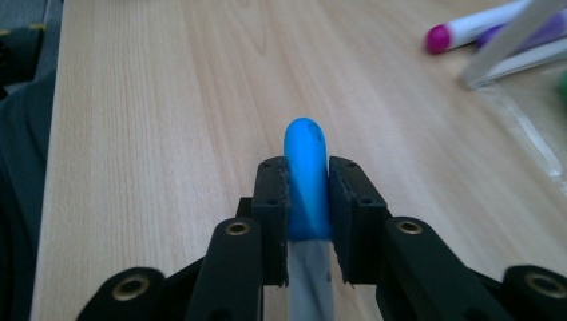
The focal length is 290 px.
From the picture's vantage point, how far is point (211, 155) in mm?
145

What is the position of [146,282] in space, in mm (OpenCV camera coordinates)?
(-27, 24, 56)

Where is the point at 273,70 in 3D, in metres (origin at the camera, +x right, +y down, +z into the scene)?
(-0.006, -0.053, 0.171)

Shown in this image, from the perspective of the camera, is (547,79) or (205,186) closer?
(205,186)

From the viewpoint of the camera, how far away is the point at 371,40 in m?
0.180

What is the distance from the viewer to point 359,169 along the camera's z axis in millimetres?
91

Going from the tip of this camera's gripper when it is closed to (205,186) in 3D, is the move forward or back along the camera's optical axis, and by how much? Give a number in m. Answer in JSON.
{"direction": "forward", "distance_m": 0.025}

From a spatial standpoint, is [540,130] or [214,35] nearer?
[540,130]

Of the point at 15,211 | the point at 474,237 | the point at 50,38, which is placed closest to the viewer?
the point at 474,237

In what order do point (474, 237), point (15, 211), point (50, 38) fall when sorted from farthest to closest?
point (50, 38), point (15, 211), point (474, 237)

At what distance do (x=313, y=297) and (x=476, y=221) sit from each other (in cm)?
8.7

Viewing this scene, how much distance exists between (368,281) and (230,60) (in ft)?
0.483

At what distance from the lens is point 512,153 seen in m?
0.139

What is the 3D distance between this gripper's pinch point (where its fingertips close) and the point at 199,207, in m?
0.053

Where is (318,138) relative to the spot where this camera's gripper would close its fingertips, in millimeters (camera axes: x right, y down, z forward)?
(6, -16, 5)

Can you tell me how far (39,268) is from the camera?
12.2 centimetres

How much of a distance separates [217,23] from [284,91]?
7.6 cm

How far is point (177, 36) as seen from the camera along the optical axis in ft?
0.622

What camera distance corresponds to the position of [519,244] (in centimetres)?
11.9

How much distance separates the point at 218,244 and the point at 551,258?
0.441 ft

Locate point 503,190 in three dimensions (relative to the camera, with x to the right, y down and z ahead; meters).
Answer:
(0.100, 0.013, 0.130)

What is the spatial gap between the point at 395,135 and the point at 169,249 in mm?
119

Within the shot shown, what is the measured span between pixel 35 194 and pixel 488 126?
11.85 inches

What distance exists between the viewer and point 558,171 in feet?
0.438

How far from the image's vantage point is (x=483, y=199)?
0.129 meters

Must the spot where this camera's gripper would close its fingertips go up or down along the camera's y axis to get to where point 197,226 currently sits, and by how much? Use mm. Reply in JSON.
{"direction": "down", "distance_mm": 23}
